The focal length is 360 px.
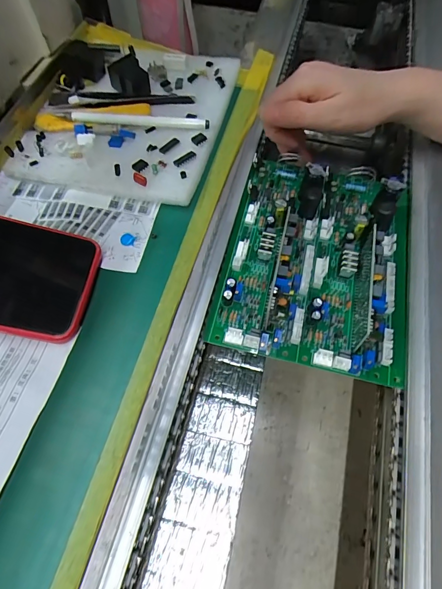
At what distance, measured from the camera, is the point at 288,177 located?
0.311 m

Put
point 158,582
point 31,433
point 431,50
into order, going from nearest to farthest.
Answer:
1. point 31,433
2. point 158,582
3. point 431,50

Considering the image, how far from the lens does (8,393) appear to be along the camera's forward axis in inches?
8.52

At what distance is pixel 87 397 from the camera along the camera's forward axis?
216mm

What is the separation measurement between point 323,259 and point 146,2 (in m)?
0.392

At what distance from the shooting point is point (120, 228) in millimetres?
275

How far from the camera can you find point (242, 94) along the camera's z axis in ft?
1.119

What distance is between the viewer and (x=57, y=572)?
6.79 inches

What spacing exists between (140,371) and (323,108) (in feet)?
0.754

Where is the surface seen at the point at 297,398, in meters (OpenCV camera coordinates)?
(0.070, 0.096, 0.331)

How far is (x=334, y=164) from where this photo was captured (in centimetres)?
46.3

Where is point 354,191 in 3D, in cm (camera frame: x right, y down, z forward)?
(11.3, -8.7, 30.4)

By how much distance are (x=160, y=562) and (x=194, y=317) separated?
18.6cm

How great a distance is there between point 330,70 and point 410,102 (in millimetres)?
65

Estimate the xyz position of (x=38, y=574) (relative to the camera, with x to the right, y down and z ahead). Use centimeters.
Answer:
(-8.9, 13.7, 17.6)

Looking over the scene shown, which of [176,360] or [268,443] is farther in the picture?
[268,443]

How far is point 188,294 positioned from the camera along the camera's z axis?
246 mm

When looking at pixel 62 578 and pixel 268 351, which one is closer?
pixel 62 578

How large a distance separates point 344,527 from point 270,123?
32.5 cm

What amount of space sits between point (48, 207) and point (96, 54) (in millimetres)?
172

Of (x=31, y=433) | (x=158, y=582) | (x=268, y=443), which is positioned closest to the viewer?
(x=31, y=433)

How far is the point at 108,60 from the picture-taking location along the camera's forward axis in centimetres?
35.0

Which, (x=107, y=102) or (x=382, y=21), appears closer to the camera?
(x=107, y=102)
